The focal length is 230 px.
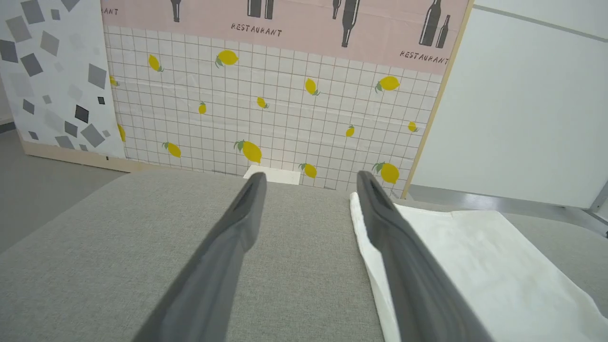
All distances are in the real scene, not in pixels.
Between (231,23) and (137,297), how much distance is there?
0.84m

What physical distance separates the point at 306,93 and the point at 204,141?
0.48m

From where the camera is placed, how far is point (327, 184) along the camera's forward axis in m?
1.04

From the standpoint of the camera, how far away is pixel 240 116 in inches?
37.36

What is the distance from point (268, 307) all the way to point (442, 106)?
3.660 ft

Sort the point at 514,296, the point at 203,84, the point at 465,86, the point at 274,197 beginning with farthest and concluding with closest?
the point at 465,86
the point at 203,84
the point at 274,197
the point at 514,296

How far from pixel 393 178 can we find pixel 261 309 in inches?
35.11

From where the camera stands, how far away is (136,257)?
0.29 metres

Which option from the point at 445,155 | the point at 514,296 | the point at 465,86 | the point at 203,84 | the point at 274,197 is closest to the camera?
the point at 514,296

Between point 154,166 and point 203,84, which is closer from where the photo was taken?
point 203,84

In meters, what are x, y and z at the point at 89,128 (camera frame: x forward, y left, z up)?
(1.013, 0.952, 0.153)

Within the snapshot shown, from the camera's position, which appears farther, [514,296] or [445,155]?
[445,155]

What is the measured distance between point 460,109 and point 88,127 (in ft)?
5.49

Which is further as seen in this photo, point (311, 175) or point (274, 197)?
point (311, 175)

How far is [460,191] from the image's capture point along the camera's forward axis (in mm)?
1227

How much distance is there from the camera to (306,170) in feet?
3.39

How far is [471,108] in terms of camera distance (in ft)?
3.42

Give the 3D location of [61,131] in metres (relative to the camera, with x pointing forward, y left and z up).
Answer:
(1.030, 1.108, 0.144)

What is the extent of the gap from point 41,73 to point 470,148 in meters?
1.93

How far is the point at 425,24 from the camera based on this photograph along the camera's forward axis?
0.78 meters

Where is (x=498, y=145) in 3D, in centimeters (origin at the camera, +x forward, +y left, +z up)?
(110.3, -95.1, 8.5)

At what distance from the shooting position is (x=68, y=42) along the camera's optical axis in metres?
0.84

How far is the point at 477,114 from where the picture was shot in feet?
3.44
